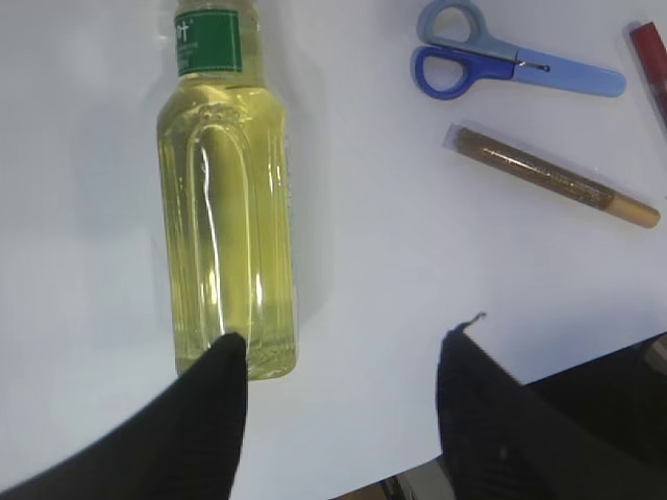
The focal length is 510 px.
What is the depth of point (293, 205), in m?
0.297
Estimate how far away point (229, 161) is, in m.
0.234
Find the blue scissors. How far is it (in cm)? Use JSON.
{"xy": [485, 56], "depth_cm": 28.7}
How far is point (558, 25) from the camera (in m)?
0.294
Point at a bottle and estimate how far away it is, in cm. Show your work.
Position in the image: (221, 124)
Edges: (162, 192), (286, 186)
Span in the image = sqrt((286 - 162)**2 + (192 - 186)**2) = 124 px
Actual span ~ 5.8 cm
Depth = focal length * actual span / span in the image = 510 * 5.8 / 124 = 23.9 cm
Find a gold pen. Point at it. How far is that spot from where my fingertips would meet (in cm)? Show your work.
Where the fingertips would meet: pixel (343, 367), depth ~ 12.0 cm
Gold pen: pixel (473, 145), depth ~ 29.0 cm
Ahead = object depth - fingertip depth = 29.0 - 12.0 = 17.0 cm
Right of the fingertips ~ 7.6 cm
Down from the fingertips ~ -8.1 cm
Total distance = sqrt(ahead**2 + right**2 + down**2) = sqrt(17.0**2 + 7.6**2 + (-8.1)**2) = 20.3 cm
